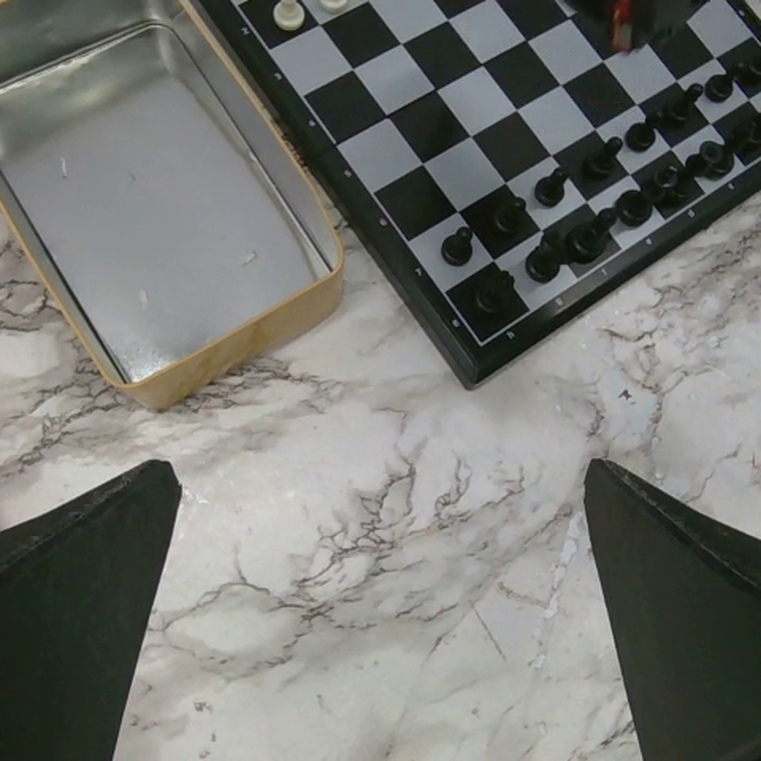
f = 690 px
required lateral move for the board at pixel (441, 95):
right
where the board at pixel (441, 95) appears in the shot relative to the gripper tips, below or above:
above
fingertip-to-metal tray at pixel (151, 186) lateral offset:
125 mm left
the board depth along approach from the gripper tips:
275 mm
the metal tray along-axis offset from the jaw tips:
224 mm
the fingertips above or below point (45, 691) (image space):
above
